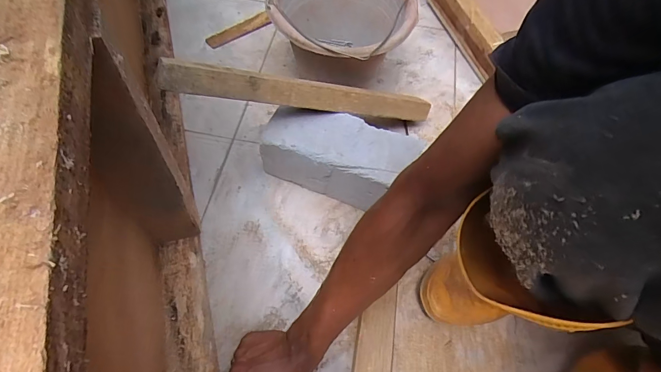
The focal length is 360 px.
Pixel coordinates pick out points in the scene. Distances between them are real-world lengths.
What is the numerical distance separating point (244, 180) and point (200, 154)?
0.098 metres

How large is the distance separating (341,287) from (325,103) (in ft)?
0.935

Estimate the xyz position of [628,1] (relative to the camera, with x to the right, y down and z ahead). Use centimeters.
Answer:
(15.0, -9.3, 18.2)

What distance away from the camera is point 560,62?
0.216 meters

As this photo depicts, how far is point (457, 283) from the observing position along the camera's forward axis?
19.39 inches

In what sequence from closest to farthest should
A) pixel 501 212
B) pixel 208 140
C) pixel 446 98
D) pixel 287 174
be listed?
1. pixel 501 212
2. pixel 287 174
3. pixel 208 140
4. pixel 446 98

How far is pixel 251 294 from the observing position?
1.733 feet

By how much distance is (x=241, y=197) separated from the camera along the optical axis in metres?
0.599

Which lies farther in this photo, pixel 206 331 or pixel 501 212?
pixel 206 331

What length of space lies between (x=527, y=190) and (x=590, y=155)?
3.4cm

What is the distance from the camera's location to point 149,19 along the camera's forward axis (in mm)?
760

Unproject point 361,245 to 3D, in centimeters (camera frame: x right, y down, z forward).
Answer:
(3.2, 6.2, 37.8)

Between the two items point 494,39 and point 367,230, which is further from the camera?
point 494,39

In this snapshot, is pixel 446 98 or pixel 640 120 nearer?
pixel 640 120

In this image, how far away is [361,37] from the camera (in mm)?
763

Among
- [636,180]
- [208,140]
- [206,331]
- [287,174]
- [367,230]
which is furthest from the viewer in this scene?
[208,140]

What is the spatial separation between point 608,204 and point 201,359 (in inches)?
17.90

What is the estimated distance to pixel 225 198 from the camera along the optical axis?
0.596 m

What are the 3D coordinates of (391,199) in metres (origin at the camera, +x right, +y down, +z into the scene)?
(0.061, 0.013, 0.364)

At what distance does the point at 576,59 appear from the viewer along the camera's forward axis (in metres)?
0.207

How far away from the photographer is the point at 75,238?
156 millimetres

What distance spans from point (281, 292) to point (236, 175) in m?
0.215

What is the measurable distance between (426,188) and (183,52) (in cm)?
64.0
